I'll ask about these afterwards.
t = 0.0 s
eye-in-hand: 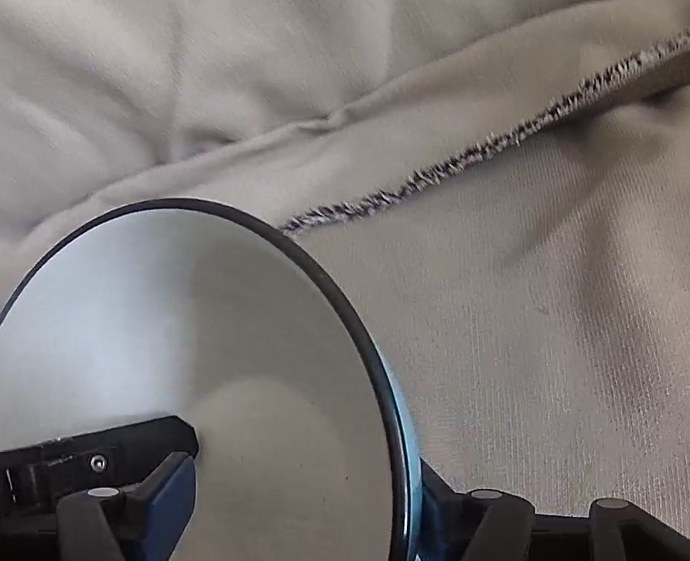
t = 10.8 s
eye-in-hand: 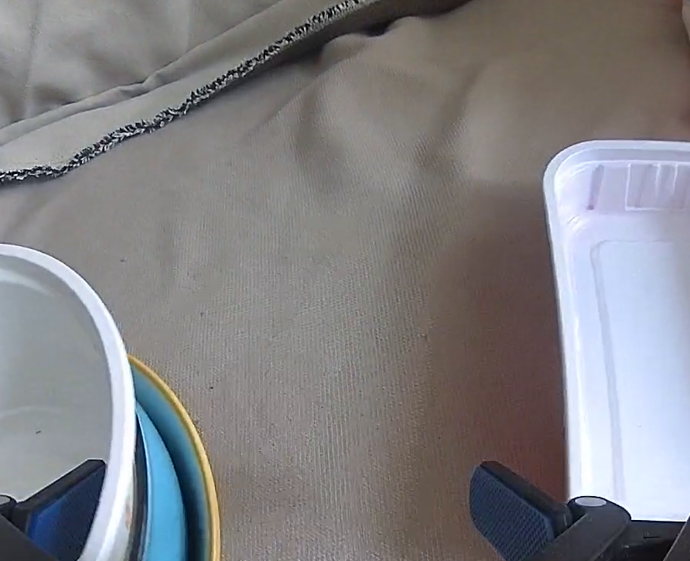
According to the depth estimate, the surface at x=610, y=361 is 202 mm from the camera.
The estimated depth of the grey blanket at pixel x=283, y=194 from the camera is 299 mm.
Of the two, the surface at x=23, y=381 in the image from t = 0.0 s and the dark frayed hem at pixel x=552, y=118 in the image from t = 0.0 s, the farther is the dark frayed hem at pixel x=552, y=118 in the image from t = 0.0 s.
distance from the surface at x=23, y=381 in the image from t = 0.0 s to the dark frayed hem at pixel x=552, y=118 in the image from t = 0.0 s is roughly 243 mm
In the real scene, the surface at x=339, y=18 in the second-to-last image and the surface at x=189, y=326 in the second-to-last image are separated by 233 mm, point to point.
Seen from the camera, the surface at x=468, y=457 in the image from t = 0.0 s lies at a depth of 210 mm.
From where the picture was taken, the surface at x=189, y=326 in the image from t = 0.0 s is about 161 mm away.
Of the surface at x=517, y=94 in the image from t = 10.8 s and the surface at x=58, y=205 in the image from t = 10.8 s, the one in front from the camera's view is the surface at x=517, y=94 in the image from t = 10.8 s.
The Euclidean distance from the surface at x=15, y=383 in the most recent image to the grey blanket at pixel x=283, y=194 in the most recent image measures 187 mm.
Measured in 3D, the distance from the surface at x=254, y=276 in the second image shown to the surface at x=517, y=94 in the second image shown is 177 mm.
